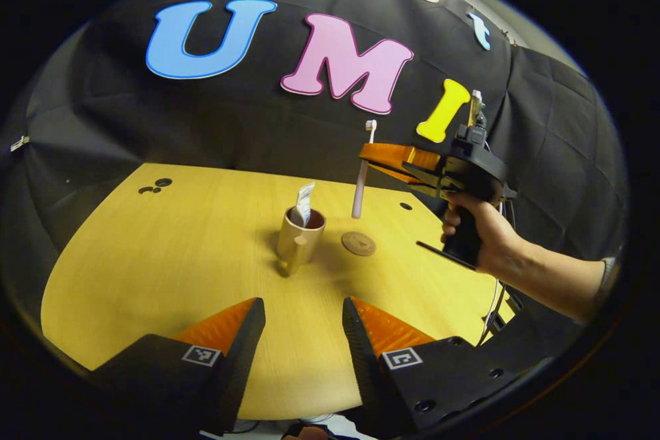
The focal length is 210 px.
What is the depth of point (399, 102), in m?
0.565
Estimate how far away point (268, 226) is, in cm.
49.4
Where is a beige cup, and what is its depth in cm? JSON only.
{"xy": [298, 237], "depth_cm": 34.0}
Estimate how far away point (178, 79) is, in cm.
40.5
